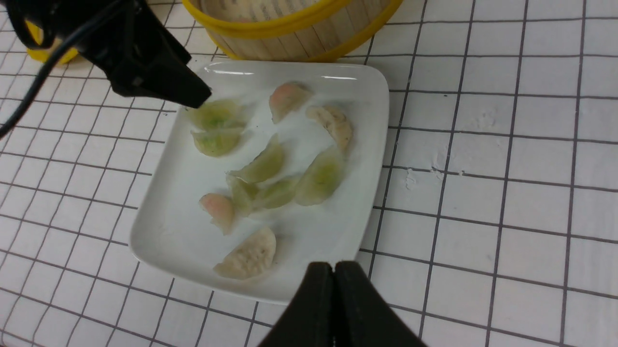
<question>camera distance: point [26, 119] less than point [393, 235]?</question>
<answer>No</answer>
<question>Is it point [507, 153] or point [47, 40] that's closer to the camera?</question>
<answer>Point [47, 40]</answer>
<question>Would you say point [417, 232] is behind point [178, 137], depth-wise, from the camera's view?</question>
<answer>No</answer>
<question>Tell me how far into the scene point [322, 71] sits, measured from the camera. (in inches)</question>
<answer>Approximately 17.2 in</answer>
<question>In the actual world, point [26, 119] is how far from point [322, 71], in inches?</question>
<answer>Approximately 16.8 in</answer>
